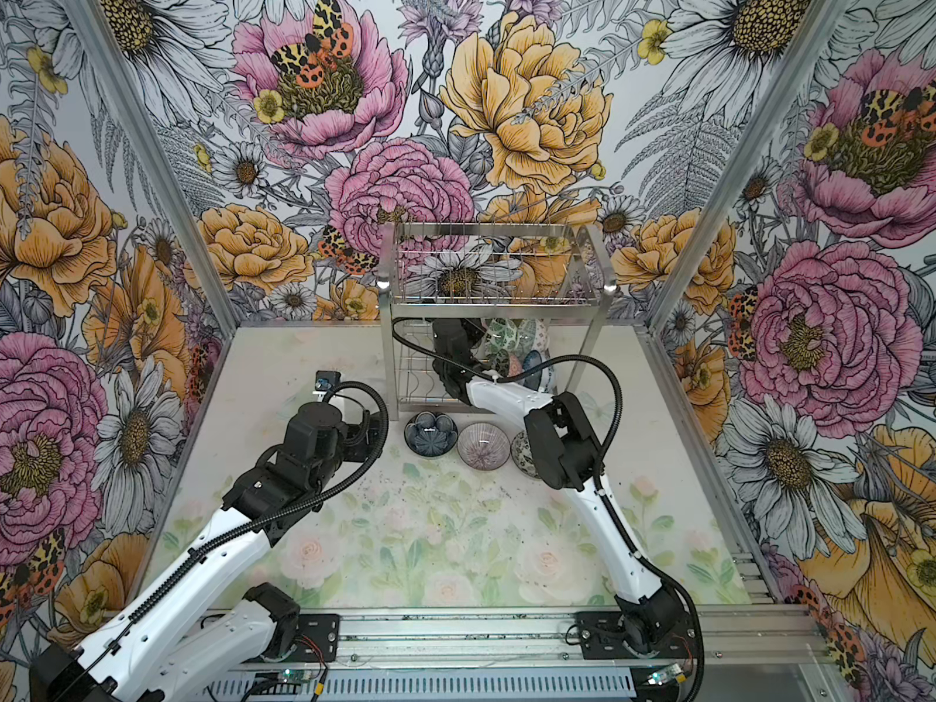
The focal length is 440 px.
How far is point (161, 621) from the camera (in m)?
0.424
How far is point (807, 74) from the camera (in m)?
0.781
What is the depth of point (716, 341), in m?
1.033
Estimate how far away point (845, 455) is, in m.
0.723
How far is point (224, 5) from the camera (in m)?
0.728
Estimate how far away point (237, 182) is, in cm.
95.5
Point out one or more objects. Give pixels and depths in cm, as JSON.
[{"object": "dark blue-grey bowl", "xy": [429, 433], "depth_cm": 99.4}, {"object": "aluminium front rail", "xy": [462, 637], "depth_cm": 76.7}, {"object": "white vented cable duct", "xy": [588, 684], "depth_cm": 71.9}]
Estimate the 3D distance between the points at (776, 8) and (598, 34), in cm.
28.9
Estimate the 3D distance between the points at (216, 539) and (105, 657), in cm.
12.4
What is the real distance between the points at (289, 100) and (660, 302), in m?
1.023
